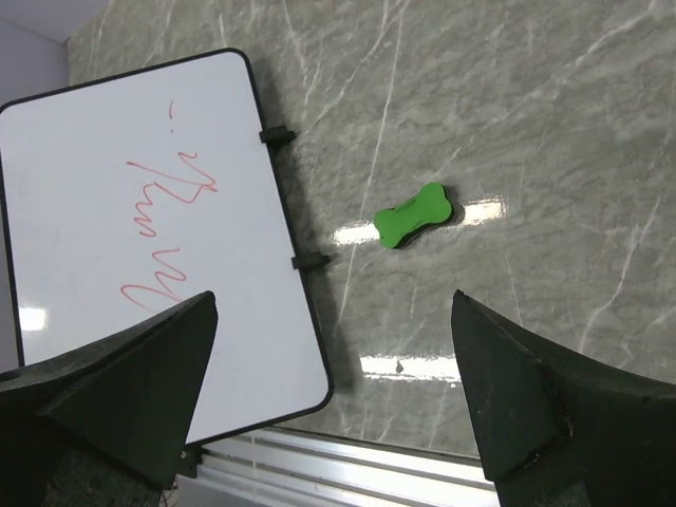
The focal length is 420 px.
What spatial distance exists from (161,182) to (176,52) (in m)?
0.277

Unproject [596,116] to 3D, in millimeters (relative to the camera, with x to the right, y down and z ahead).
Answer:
(184, -99, 302)

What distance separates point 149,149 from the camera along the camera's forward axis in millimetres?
455

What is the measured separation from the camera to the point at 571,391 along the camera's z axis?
0.232ft

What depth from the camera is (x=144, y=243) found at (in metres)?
0.433

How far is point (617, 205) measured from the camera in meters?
0.294

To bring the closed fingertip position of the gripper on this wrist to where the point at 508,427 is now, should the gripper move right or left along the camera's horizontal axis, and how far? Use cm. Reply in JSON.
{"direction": "right", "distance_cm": 4.4}

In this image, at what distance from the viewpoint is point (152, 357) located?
101 millimetres

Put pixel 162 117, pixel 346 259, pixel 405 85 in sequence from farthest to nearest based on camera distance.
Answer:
pixel 162 117, pixel 346 259, pixel 405 85

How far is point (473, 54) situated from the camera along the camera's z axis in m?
0.354

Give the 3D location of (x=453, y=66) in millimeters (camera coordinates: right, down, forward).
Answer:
(95, -164, 364)

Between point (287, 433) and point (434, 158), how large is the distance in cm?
34.0

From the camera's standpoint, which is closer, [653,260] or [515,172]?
[653,260]

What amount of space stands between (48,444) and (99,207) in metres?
0.441

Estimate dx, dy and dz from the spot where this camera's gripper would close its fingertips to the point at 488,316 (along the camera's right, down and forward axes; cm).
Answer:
(4.5, 0.0, -3.3)

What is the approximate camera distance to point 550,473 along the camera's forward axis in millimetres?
78

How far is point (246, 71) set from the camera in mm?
476

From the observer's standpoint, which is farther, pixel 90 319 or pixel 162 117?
pixel 162 117

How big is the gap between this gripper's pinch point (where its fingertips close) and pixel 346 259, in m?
0.279

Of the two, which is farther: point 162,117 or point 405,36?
point 162,117

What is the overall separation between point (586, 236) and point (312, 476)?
0.367 meters

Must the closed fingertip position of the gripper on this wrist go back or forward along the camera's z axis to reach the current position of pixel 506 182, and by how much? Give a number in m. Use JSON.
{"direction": "forward", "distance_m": 0.189}

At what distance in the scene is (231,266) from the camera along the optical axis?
0.428 metres

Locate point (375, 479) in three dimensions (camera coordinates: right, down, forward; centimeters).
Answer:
(2.9, 22.5, 40.8)

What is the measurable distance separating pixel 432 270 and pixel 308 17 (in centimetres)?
31.6

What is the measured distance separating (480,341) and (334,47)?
408 millimetres

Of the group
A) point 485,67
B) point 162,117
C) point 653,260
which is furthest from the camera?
point 162,117
